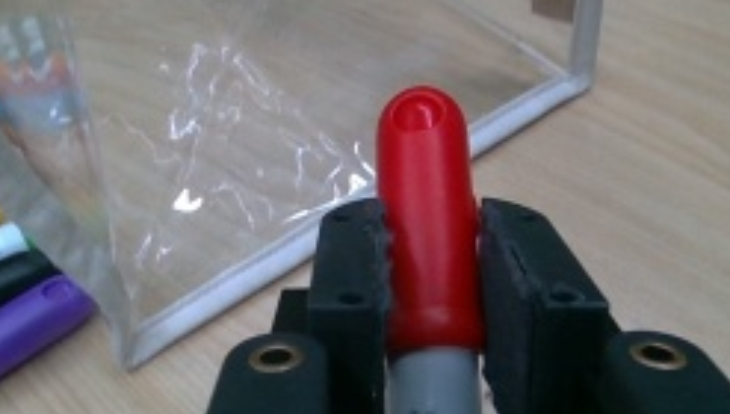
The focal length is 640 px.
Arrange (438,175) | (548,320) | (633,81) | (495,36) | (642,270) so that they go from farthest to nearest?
(495,36), (633,81), (642,270), (438,175), (548,320)

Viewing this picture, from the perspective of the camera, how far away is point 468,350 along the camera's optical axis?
8.8 cm

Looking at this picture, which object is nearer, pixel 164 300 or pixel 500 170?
pixel 164 300

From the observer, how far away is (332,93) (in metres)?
0.265

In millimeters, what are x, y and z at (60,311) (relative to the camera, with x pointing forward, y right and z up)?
(191, -90, -31)

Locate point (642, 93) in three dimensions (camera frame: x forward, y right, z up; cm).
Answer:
(25.9, 11.3, 4.6)

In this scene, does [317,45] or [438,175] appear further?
[317,45]

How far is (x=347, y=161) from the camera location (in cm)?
23.9

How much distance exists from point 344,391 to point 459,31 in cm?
24.5

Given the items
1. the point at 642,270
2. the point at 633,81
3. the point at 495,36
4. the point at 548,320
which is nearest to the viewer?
the point at 548,320

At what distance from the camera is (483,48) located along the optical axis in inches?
11.05

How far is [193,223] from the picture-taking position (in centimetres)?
22.3

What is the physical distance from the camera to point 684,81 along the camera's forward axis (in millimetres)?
263

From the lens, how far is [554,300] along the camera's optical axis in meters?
0.073

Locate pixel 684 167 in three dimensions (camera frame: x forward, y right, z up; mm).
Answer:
(231, 117, 15)

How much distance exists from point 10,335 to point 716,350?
204mm

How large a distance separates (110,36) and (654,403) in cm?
29.5

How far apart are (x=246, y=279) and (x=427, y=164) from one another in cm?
11.5

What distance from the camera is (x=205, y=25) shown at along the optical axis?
0.301 metres

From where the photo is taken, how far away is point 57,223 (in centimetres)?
15.6

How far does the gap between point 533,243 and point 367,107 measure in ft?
0.593

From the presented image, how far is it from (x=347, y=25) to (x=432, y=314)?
9.10 inches

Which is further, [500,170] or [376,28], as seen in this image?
[376,28]
